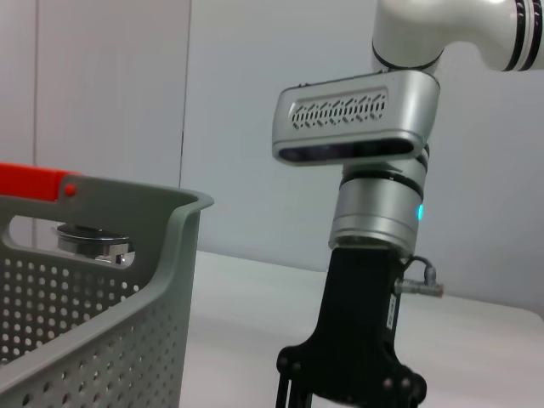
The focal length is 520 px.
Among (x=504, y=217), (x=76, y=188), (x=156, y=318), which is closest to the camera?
(x=156, y=318)

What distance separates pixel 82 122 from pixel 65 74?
0.083 m

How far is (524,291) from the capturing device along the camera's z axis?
0.788 meters

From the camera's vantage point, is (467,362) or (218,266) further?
(218,266)

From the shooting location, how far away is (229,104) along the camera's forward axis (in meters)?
0.884

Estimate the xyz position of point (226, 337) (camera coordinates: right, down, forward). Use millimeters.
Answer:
(-46, 147, 591)

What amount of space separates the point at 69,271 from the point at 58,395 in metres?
0.203

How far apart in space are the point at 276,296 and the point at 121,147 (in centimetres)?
36.6

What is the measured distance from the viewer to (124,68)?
0.847 meters

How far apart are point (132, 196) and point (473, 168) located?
23.03 inches

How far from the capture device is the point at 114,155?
34.41 inches

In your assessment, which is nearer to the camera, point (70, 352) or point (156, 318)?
point (70, 352)

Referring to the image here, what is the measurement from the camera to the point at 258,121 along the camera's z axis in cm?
87.2

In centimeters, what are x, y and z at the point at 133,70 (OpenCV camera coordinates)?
(-21.7, -22.3, 84.3)

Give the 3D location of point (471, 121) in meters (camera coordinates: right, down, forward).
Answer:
(0.301, -0.127, 0.769)

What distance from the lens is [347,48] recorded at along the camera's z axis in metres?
0.808

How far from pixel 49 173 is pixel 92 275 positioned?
0.267 feet

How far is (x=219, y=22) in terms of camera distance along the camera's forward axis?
34.23 inches

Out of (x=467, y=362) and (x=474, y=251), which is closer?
(x=467, y=362)

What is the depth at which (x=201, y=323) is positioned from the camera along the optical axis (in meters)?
0.619

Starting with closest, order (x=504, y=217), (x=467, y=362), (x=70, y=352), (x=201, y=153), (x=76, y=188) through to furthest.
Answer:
(x=70, y=352) < (x=76, y=188) < (x=467, y=362) < (x=504, y=217) < (x=201, y=153)

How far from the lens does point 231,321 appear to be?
2.076 feet

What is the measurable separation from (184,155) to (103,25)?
0.245 meters
